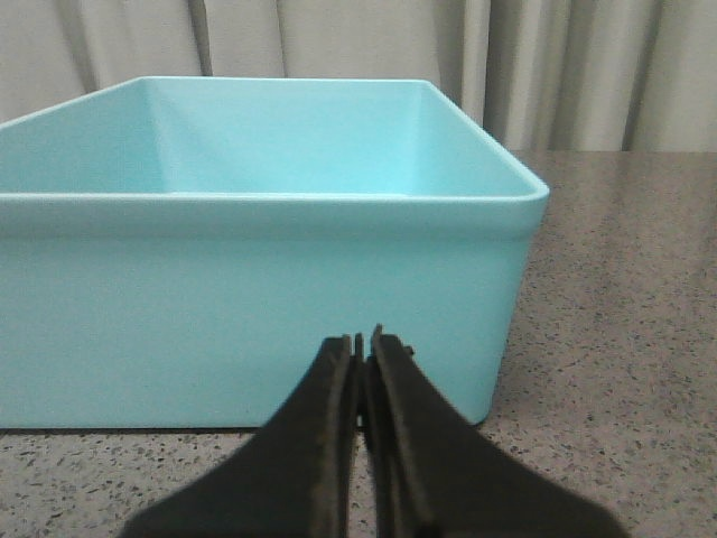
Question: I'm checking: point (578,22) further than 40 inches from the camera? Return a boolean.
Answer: False

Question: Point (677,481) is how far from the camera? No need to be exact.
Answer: Approx. 8 inches

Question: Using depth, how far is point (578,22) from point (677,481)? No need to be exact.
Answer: Approx. 23 inches

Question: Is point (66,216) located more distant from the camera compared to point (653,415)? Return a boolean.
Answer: False

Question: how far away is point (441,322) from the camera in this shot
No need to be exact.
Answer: Approx. 8 inches

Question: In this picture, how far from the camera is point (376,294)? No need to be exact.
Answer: Approx. 7 inches

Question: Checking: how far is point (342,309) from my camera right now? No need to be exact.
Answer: Approx. 8 inches

